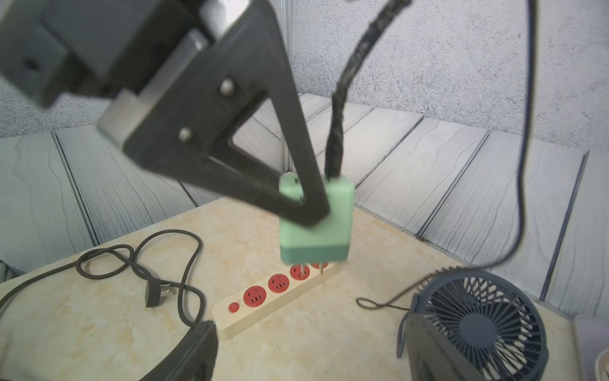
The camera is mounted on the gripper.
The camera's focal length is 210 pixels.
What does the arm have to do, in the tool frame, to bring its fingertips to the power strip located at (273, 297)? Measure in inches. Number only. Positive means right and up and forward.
[-1.9, -7.8, 7.4]
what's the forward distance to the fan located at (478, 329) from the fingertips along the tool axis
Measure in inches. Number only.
4.0
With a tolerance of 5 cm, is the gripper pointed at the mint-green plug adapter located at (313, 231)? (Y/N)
Y
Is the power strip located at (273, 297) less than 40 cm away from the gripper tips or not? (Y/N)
Y
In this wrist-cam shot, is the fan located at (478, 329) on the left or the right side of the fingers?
right
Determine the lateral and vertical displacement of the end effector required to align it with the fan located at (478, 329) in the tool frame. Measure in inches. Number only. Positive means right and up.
[8.1, -5.8]
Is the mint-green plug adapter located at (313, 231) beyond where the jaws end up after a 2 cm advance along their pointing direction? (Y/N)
Y
